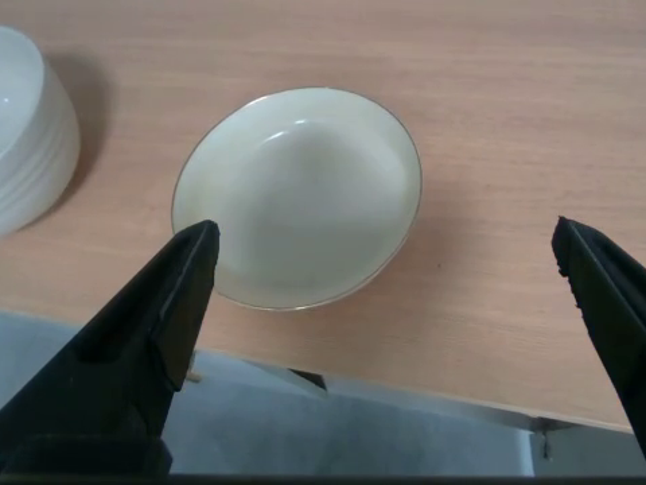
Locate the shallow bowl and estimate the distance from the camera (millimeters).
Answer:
(298, 196), 249 millimeters

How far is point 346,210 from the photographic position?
0.238m

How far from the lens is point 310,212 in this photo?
0.242m

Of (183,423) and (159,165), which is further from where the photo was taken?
(183,423)

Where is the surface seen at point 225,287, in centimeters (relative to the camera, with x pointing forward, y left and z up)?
(22.8, 4.9, -2.3)

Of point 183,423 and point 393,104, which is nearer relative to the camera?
point 393,104

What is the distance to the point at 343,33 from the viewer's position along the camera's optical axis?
1.018 feet

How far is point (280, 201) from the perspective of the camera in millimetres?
249

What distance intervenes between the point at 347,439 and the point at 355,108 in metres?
0.828

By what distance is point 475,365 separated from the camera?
0.188 meters

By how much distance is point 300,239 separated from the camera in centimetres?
23.5

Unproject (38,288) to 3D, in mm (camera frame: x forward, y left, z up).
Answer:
(254, 156, -26)

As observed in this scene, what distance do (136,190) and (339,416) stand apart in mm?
801

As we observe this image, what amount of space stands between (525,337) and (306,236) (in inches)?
4.64

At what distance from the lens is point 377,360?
0.198 metres

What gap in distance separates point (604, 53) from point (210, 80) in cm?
25.7

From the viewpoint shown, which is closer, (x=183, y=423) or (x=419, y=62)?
(x=419, y=62)

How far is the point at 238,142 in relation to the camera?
0.268 metres
